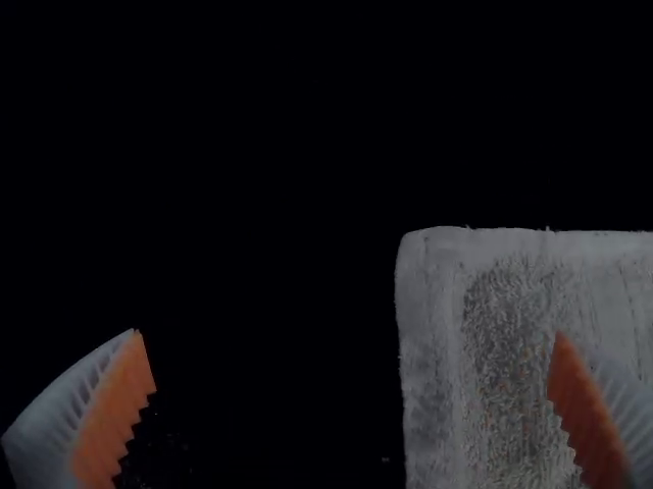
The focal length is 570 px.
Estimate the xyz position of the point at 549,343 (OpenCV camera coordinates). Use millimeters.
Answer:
(61, 28, 167)

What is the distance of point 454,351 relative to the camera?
0.16 metres

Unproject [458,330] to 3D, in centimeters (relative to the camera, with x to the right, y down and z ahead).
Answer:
(3.1, 2.3, 16.6)

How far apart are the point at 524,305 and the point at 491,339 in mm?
16

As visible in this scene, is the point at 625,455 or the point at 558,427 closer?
the point at 625,455

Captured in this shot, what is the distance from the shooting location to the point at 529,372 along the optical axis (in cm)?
16.4

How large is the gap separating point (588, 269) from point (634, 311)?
2.4 centimetres

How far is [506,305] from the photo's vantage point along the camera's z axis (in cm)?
17.1

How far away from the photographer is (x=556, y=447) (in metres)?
0.15

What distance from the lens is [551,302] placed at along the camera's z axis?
172 millimetres

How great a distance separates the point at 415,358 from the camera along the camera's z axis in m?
0.16

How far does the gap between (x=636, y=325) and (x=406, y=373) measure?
8.4cm

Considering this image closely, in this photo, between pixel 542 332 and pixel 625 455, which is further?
pixel 542 332

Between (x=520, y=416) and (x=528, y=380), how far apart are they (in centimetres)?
1.2

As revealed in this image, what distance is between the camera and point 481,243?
0.18 metres

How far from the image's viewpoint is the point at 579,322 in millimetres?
170

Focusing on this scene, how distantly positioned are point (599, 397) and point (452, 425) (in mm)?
63

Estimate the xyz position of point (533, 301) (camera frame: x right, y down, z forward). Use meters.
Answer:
(0.057, 0.015, 0.172)

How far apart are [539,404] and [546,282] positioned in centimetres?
4.0

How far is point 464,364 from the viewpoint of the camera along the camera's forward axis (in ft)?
0.54
